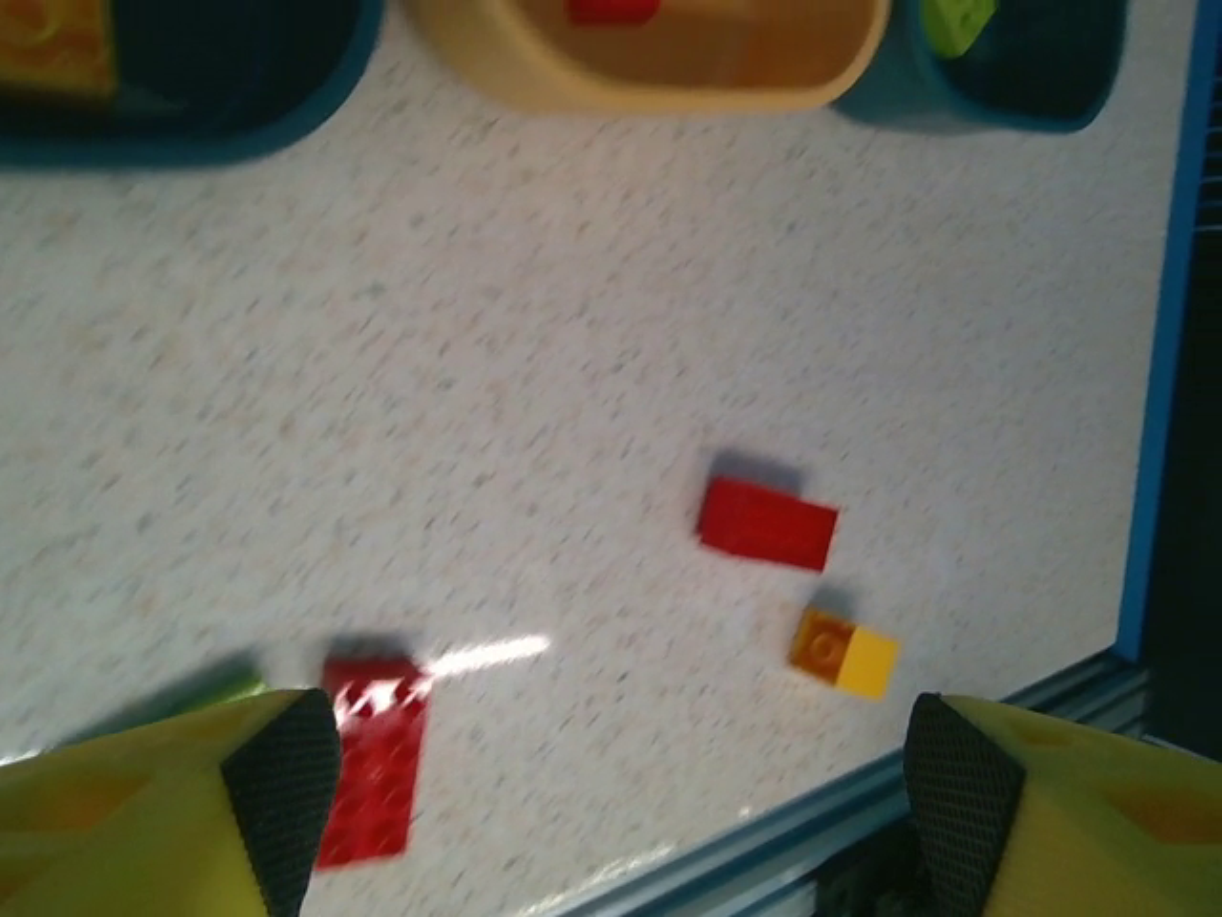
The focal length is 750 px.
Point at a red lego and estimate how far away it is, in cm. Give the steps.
Position in the image: (749, 520)
Opposite edges: (758, 558), (775, 491)
Span in pixels = sqrt((775 - 758)^2 + (558 - 491)^2) = 69 px
Physical span ≈ 2.9 cm
Depth = focal length * physical span / span in pixels = 750 * 2.9 / 69 = 31.5 cm
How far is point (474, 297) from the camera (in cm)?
25.6
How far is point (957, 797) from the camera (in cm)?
8.2
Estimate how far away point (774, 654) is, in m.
0.367
